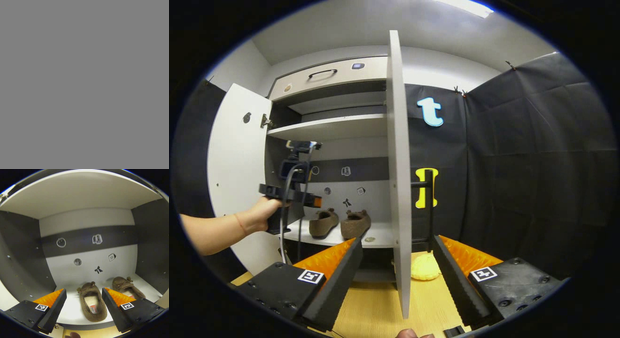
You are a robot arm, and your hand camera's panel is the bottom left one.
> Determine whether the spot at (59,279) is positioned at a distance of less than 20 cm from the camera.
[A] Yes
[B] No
[B] No
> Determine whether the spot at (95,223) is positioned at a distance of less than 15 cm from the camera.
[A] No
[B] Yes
[A] No
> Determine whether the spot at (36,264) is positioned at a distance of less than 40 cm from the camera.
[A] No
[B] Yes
[B] Yes
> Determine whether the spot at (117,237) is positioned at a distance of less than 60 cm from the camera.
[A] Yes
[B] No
[A] Yes
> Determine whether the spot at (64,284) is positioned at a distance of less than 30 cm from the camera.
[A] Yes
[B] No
[B] No
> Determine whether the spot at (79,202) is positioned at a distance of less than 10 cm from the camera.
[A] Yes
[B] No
[B] No
